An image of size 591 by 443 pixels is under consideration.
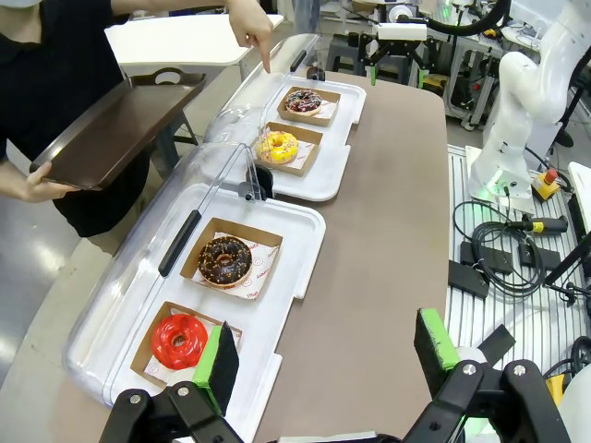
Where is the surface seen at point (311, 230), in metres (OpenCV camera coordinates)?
(0.031, 0.007, 0.613)

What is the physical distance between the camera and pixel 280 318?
51.2cm

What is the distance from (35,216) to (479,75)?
10.947 ft

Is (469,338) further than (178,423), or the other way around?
(469,338)

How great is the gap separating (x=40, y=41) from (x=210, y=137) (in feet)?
1.185

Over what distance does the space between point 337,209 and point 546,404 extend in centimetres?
59.8

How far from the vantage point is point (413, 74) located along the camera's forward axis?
7.172 ft

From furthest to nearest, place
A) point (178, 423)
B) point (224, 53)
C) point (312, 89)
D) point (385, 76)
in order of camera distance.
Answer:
point (385, 76) > point (224, 53) > point (312, 89) > point (178, 423)

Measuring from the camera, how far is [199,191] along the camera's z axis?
44.3 cm

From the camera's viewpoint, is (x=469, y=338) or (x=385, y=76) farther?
(x=385, y=76)

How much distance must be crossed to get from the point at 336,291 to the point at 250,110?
34.3 centimetres

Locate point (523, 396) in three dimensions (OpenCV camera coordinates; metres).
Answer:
(0.071, 0.053, 0.077)

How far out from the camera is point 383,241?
0.616m

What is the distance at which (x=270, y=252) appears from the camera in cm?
59.0

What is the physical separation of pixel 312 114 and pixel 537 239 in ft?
2.353

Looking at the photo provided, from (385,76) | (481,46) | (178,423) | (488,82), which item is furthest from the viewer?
(385,76)

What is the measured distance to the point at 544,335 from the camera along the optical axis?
0.621 metres

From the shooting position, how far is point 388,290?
1.824ft

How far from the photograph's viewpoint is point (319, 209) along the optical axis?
0.661 metres

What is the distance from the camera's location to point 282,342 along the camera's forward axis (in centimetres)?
50.3

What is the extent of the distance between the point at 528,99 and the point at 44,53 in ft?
3.201

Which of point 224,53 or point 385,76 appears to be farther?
point 385,76

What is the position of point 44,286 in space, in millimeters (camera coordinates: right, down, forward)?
(-1354, 326, 1442)
